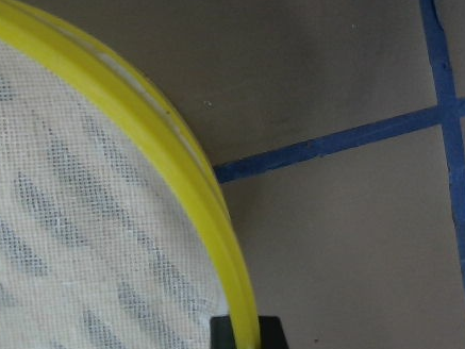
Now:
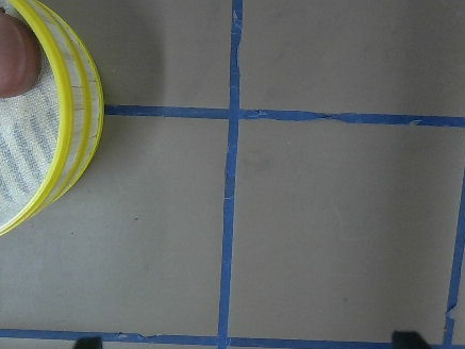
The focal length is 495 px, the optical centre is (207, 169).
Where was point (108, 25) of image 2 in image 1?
[174, 19]
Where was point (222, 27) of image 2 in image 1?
out of view
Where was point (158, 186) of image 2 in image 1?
[341, 276]
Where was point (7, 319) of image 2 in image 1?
out of view
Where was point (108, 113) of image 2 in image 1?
[219, 181]
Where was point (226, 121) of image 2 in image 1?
[436, 129]
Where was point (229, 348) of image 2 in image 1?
out of view
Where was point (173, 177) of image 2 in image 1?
[365, 252]
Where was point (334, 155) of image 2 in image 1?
out of view
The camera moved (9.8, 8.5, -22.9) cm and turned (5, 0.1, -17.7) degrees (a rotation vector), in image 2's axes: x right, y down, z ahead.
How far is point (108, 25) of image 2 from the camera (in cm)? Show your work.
In image 1: (174, 19)
Lens distortion: small
Without the rotation = (174, 19) rotated by (-5, -0.1, 17.7) degrees = (213, 61)
Disparity in x = 213 - 108 = 105 px
Pixels from centre = 213 - 207 = 6 px
Depth = (focal length × move right - pixels from centre × move ahead) / disparity = (495 × 9.8 - 6 × (-22.9)) / 105 = (4851 - (-137.4)) / 105 = 4988.4 / 105 = 47.5 cm
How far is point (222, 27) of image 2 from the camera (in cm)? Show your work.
In image 1: out of view, so can't triangulate
Depth by eye ≈ 47.2 cm
